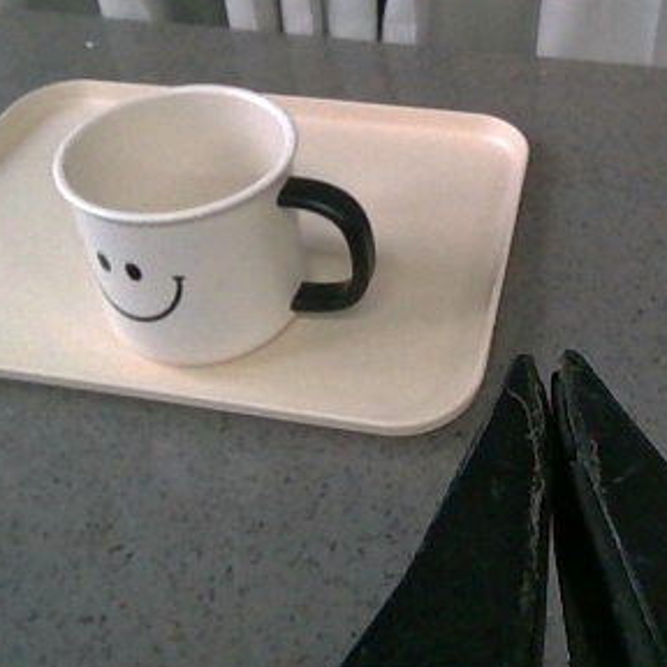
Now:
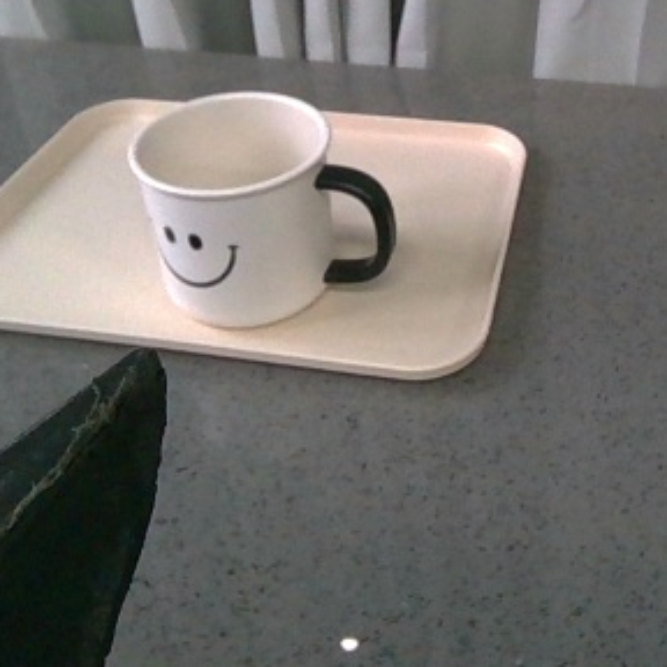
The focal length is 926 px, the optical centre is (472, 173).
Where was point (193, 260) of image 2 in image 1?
[132, 292]
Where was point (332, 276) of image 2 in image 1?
[301, 303]
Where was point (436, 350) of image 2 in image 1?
[421, 399]
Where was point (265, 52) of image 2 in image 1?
[237, 23]
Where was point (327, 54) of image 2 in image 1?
[306, 27]
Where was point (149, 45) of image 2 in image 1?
[108, 14]
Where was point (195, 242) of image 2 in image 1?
[134, 272]
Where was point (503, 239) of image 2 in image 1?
[502, 255]
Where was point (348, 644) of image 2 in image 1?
out of view
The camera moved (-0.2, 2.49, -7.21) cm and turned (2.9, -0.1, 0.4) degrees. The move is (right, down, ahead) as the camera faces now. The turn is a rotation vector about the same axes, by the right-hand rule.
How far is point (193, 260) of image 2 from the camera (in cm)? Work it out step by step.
Same point in image 1: (132, 292)
Lens distortion: small
Corrected for the turn = (132, 292) rotated by (-2.9, 0.1, -0.4) degrees = (132, 342)
Parallax in y = 342 - 260 = 82 px
Pixels from centre = 342 - 173 = 169 px
Depth = (focal length * move down - pixels from centre * move ahead) / parallax = (926 * 2.49 - 169 * (-7.21)) / 82 = (2305.74 - (-1218.49)) / 82 = 3524.23 / 82 = 43.0 cm
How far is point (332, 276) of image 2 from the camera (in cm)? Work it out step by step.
Same point in image 1: (301, 303)
Lens distortion: small
Corrected for the turn = (301, 303) rotated by (-2.9, 0.1, -0.4) degrees = (302, 352)
Parallax in y = 352 - 276 = 76 px
Pixels from centre = 352 - 173 = 179 px
Depth = (focal length * move down - pixels from centre * move ahead) / parallax = (926 * 2.49 - 179 * (-7.21)) / 76 = (2305.74 - (-1290.59)) / 76 = 3596.33 / 76 = 47.3 cm
